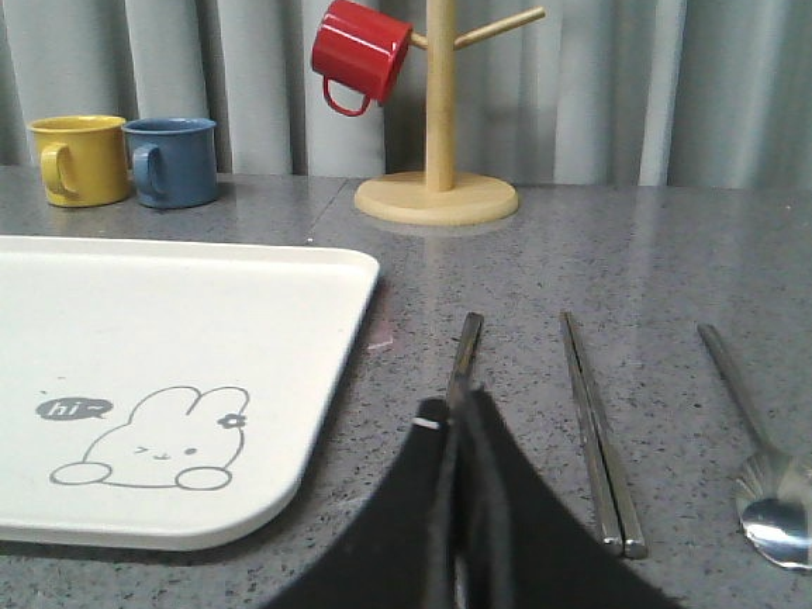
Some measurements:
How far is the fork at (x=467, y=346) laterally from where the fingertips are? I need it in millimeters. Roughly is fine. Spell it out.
Right: seven millimetres
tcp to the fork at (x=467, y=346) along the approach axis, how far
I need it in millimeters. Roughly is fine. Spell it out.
Two hundred twenty-seven millimetres
